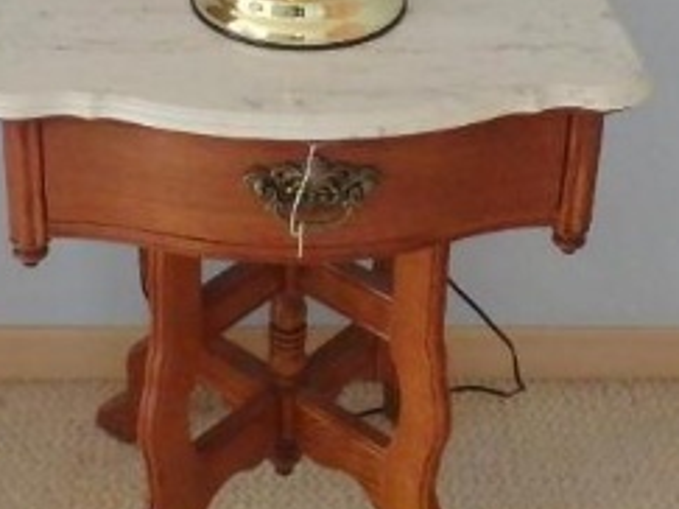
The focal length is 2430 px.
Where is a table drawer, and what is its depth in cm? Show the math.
Position in the image: (247, 227)
Endpoints: (12, 188), (593, 177)
Size in pixels = √((593 − 12)² + (188 − 177)²) = 581 px
Actual size ≈ 44.6 cm
Depth = focal length × actual size / size in pixels = 2430 × 44.6 / 581 = 186.5 cm
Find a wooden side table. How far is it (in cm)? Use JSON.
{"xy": [291, 197], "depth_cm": 183.9}
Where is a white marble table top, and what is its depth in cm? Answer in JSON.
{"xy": [205, 79], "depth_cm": 183.9}
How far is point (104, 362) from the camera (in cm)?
245.9
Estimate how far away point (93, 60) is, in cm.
186.5
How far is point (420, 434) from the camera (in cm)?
201.9
